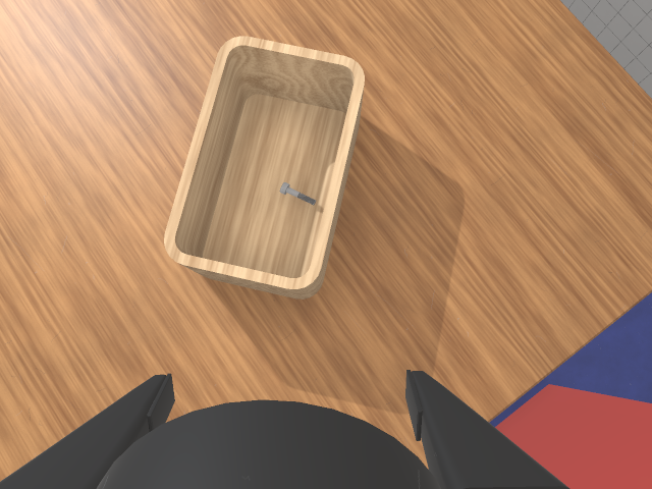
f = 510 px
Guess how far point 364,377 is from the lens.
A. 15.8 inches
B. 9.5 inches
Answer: A
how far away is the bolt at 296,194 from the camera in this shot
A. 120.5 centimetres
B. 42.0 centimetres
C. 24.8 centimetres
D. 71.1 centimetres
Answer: B
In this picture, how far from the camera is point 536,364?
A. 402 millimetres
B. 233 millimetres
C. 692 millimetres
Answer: A
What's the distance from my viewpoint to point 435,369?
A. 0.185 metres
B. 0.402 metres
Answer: B
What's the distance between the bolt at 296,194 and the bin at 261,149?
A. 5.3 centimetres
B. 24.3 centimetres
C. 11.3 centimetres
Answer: A
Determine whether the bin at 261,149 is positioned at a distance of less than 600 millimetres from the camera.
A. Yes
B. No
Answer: A
